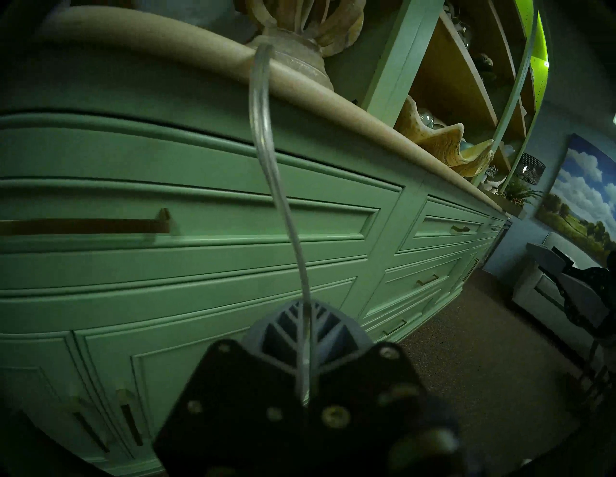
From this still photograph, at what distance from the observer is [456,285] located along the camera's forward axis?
1.480m

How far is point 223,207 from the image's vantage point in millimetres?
200

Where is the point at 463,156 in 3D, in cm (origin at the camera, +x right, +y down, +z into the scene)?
(49.0, -26.2, 67.5)

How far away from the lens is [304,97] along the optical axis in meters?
0.159

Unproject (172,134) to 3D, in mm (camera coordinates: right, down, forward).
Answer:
(-89, -69, 143)

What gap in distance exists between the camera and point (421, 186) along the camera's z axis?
397mm

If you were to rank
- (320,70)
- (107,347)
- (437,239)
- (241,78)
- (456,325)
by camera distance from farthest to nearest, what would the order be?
1. (456,325)
2. (437,239)
3. (320,70)
4. (107,347)
5. (241,78)

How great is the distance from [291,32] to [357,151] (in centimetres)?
14.5

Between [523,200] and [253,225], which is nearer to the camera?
[253,225]

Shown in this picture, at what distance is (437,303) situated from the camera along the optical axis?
132.7 centimetres

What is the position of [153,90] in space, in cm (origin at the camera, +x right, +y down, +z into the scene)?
(-9.2, -8.9, 12.0)

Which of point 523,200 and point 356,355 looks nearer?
point 356,355

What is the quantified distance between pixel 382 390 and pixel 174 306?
0.219 meters

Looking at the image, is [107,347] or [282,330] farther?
[107,347]

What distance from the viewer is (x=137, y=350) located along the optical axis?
216 mm

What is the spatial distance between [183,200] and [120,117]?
0.073 metres

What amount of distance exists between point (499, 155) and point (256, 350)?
5.689 feet

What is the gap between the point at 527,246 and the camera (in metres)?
2.392

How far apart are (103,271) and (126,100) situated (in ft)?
0.413

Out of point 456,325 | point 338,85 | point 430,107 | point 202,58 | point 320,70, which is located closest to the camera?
point 202,58

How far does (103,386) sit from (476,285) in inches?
110.23

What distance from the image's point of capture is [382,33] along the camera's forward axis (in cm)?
37.4

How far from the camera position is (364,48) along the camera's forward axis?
405 mm
